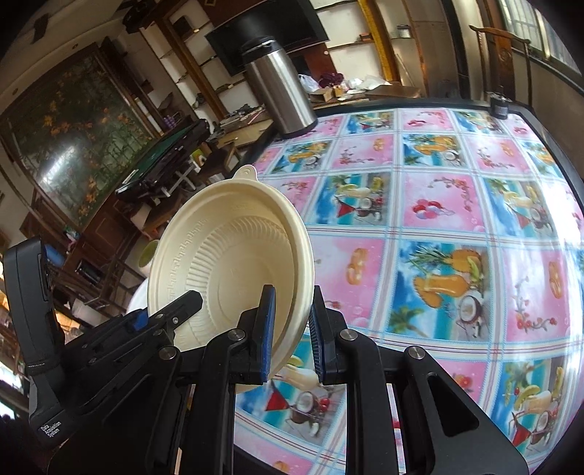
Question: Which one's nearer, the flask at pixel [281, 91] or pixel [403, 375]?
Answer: pixel [403, 375]

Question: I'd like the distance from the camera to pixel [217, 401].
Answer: about 1.9in

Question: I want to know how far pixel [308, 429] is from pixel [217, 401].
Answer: about 8.1in

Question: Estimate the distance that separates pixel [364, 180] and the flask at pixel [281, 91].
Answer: about 13.7in

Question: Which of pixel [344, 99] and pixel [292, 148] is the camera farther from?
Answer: pixel [344, 99]

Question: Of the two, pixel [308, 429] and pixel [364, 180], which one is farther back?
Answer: pixel [364, 180]

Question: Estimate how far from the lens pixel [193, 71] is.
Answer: about 82.6in

